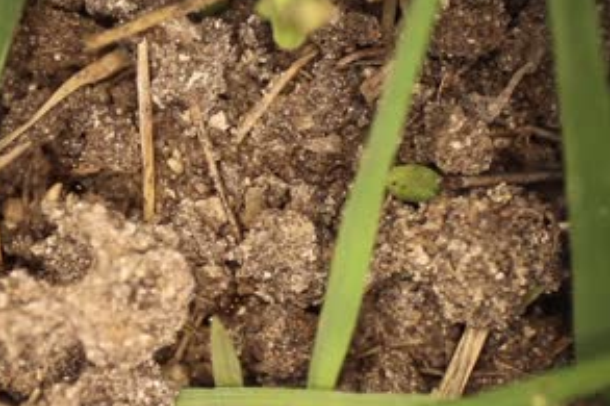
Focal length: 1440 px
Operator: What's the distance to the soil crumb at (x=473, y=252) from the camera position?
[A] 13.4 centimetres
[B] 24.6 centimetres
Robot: A
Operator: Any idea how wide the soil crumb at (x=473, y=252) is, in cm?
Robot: 1.7 centimetres
